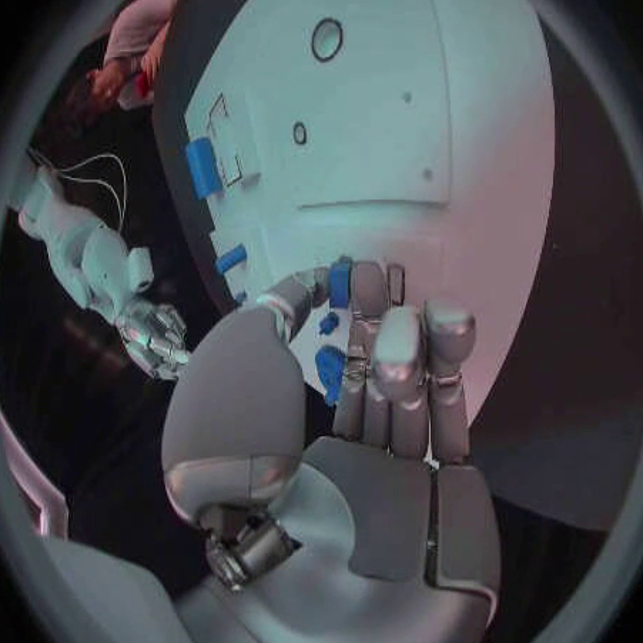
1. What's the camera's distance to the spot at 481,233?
The camera is 7.5 cm from the spot at 481,233.
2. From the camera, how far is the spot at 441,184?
About 7.5 cm from the camera.
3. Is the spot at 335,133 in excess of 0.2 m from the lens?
No
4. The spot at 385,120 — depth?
Its depth is about 7.6 cm.
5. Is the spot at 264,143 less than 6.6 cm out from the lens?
No
